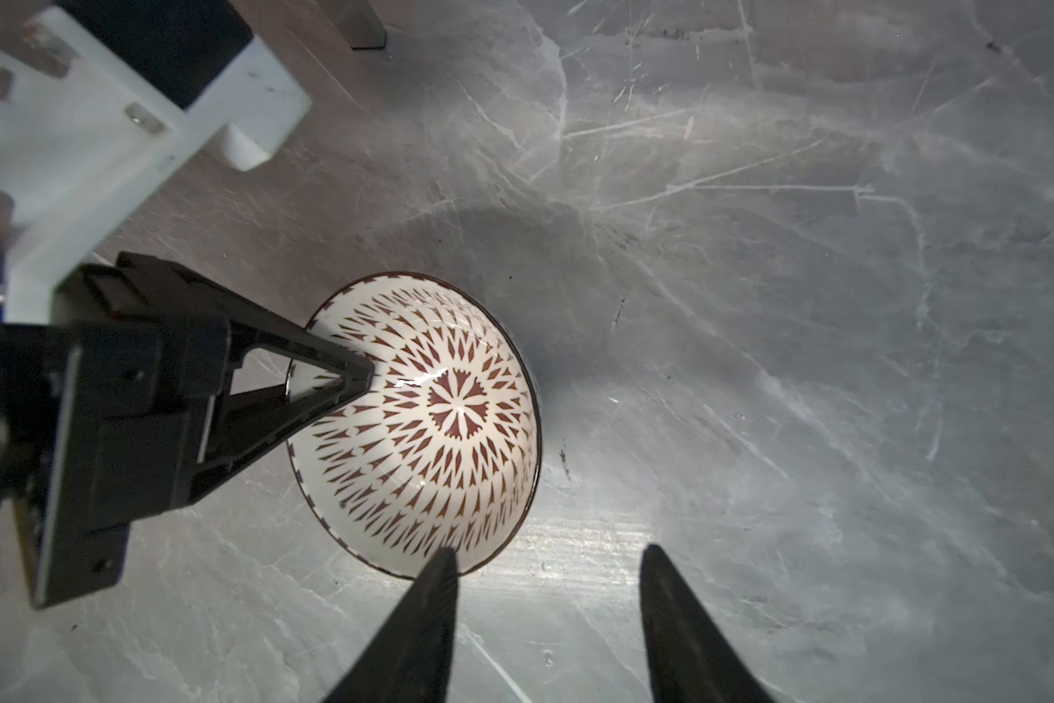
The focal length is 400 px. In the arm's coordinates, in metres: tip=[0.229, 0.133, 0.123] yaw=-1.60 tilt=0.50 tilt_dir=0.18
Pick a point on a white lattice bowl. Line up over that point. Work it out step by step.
White lattice bowl: at (416, 470)
Going straight down, the gripper lands at: (577, 451)
Offset right in the picture ≈ -0.076 m
Offset up in the picture ≈ -0.004 m
Picture right, in the arm's axes = (cos(yaw), sin(yaw)) = (cos(-1.60), sin(-1.60)) = (-0.029, -1.000)
Picture up, in the arm's axes = (-sin(yaw), cos(yaw)) = (1.000, -0.029)
Move = offset right * picture right + offset up * picture up = -0.076 * (-0.029, -1.000) + (-0.004) * (1.000, -0.029) = (-0.002, 0.076) m
Goal = tip + move = (0.229, 0.133) + (-0.002, 0.076) = (0.227, 0.209) m
Length of the move = sqrt((-0.002)^2 + 0.076^2) = 0.076 m
Already lined up (within 0.02 m)? 0.076 >= 0.02, so no
